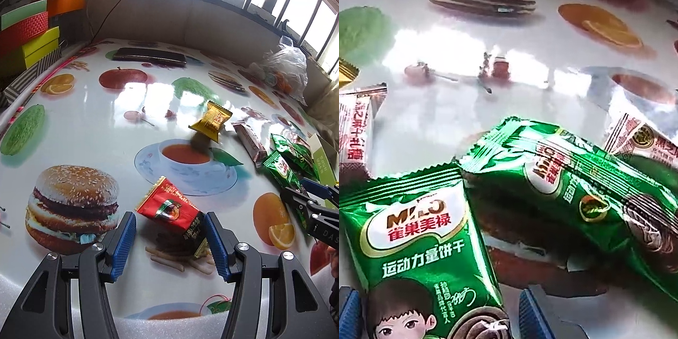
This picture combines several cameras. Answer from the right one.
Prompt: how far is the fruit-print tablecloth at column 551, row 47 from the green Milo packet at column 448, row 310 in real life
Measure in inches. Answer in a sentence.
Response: It's about 7.7 inches.

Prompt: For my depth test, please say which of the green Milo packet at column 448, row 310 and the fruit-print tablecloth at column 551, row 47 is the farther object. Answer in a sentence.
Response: The farther one is the fruit-print tablecloth.

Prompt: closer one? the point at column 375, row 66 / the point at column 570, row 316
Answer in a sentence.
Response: The point at column 570, row 316 is in front.

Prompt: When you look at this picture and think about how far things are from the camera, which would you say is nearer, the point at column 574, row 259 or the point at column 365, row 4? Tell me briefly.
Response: The point at column 574, row 259.

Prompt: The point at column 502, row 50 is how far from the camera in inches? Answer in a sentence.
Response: I'd estimate 8.9 inches.

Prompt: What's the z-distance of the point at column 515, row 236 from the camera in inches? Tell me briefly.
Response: Looks like 5.6 inches.

